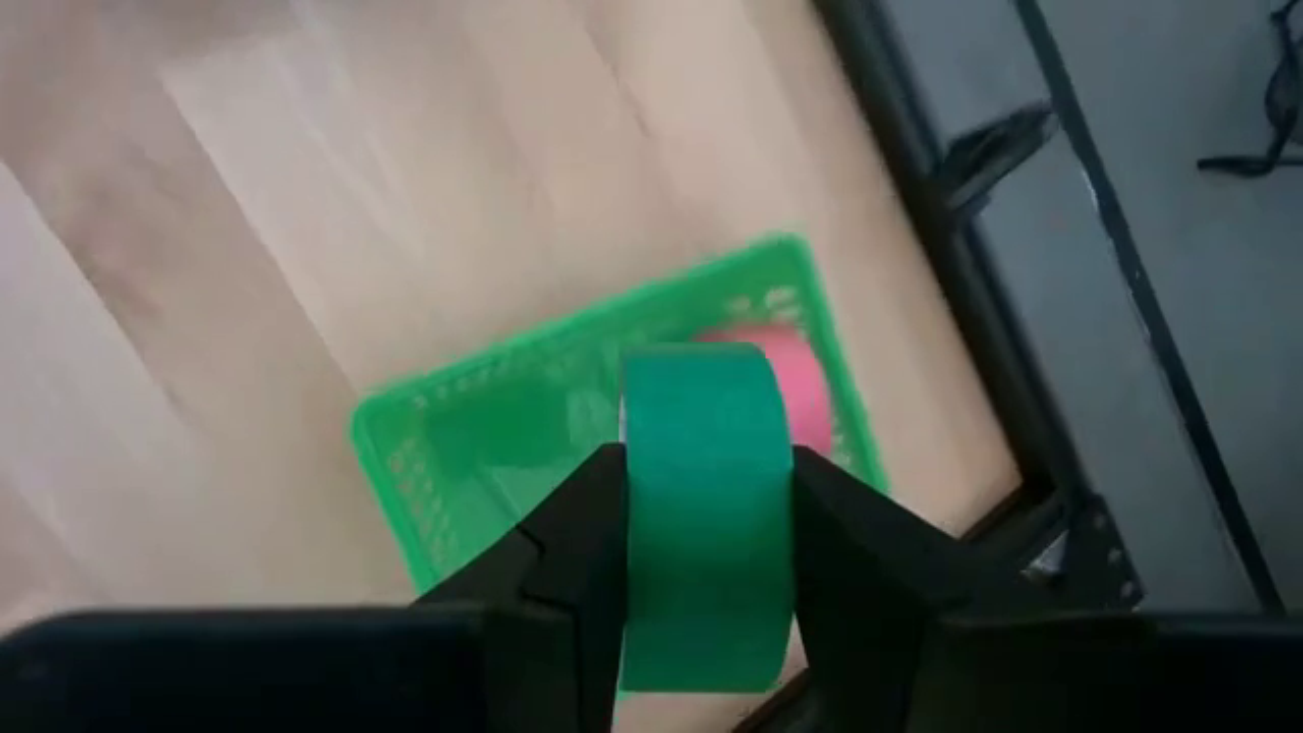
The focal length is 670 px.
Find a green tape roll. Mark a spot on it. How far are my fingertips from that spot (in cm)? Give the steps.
Where the fingertips would meet: at (714, 477), depth ≈ 10.9 cm
Green tape roll: at (707, 448), depth ≈ 9.7 cm
Ahead = object depth - fingertip depth = 9.7 - 10.9 = -1.2 cm
Right of the fingertips ≈ -0.2 cm
Down from the fingertips ≈ -0.6 cm
Total distance = √(ahead² + right² + down²) = √((-1.2)² + (-0.2)² + (-0.6)²) = 1.4 cm
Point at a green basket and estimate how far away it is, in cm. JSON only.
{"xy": [473, 434], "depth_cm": 23.9}
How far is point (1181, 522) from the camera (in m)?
1.566
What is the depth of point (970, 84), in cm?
134.9
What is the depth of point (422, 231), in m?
0.234
